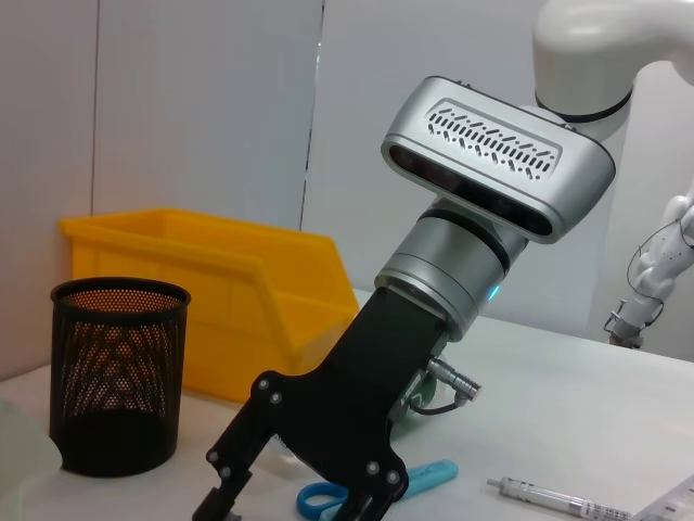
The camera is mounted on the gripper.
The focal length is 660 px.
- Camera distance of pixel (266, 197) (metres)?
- Maybe 0.862 m.
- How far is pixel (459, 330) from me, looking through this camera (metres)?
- 0.317 m, roughly.
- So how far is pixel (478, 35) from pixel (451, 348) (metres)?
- The distance is about 0.402 m.
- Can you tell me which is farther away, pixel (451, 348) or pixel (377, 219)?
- Pixel (377, 219), it's more distant.
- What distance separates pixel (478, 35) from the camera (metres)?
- Around 0.836 m.
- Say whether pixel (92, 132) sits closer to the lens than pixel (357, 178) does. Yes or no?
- Yes
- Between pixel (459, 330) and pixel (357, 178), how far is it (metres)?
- Roughly 0.625 m in a straight line.
